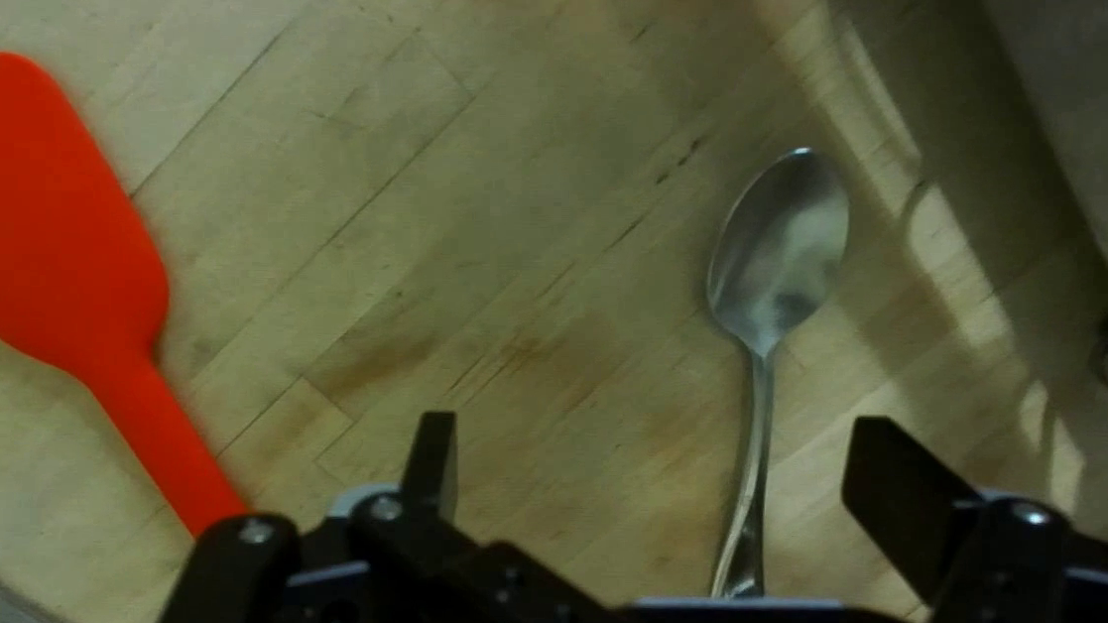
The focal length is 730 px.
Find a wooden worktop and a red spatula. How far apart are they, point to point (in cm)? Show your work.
Wooden worktop: at (506, 198), depth: about 21.6 cm
Red spatula: at (50, 219), depth: about 20.3 cm
Difference across the image: about 12.8 cm
Depth difference = 21.6 - 20.3 = 1.3 cm
Total distance = sqrt(difference across the image^2 + depth difference^2) = sqrt(12.8^2 + 1.3^2) = 12.9 cm
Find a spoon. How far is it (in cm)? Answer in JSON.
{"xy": [769, 297], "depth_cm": 22.3}
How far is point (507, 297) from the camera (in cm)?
22.8
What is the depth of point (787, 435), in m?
0.256
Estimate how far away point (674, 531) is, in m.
0.267
